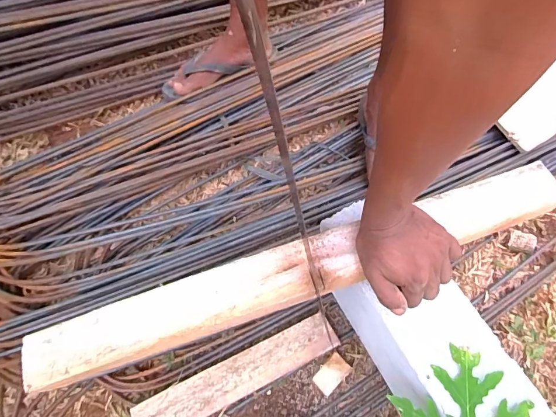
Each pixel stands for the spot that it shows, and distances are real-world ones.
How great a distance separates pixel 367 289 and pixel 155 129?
1.737 ft

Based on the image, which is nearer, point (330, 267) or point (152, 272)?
point (330, 267)

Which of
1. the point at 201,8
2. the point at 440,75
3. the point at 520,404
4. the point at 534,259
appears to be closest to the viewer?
the point at 440,75

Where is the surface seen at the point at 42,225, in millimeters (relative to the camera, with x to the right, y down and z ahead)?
(-402, 29, 670)

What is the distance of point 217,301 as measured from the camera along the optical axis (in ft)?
1.359

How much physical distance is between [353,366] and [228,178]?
1.346ft

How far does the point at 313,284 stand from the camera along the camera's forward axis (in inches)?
16.14

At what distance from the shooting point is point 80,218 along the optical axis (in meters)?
0.697

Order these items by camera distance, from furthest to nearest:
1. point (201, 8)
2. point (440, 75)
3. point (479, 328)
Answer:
1. point (201, 8)
2. point (479, 328)
3. point (440, 75)

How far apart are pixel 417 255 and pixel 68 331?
38.1 centimetres

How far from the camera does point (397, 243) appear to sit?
1.249 ft

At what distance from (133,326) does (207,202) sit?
34.6cm

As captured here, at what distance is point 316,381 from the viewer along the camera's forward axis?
1.933 ft

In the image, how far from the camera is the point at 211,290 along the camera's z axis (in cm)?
42.0

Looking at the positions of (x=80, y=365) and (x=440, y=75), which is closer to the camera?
(x=440, y=75)

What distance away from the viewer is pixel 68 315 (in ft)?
1.939

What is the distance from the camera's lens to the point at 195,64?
78.2 centimetres

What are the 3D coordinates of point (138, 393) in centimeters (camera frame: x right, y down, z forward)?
(-22.1, 29.6, 61.2)

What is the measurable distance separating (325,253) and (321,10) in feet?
2.572

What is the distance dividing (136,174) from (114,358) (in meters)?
0.403

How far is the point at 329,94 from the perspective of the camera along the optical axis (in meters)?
0.829

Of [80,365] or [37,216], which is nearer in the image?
[80,365]

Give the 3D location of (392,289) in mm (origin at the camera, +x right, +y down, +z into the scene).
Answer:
(120, 84, 383)
